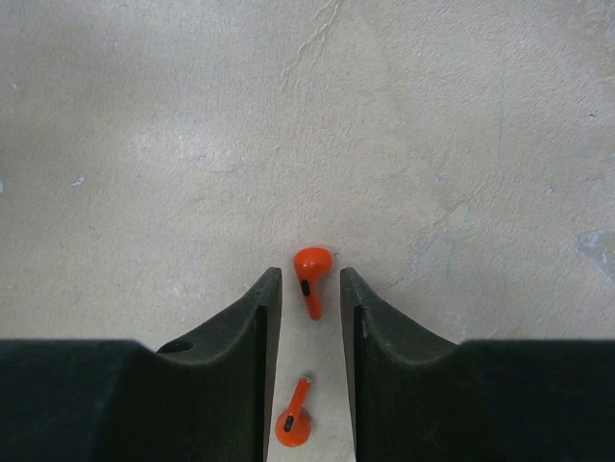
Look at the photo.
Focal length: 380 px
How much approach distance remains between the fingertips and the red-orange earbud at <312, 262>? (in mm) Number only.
7

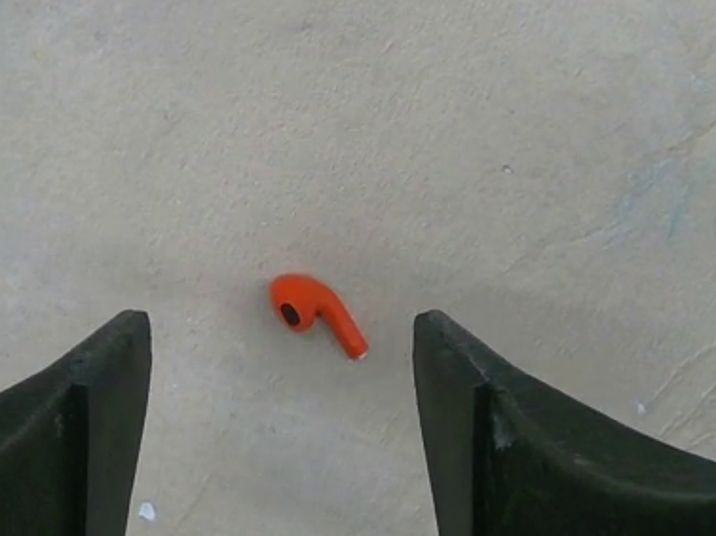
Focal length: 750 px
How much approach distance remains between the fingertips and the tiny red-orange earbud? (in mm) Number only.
34

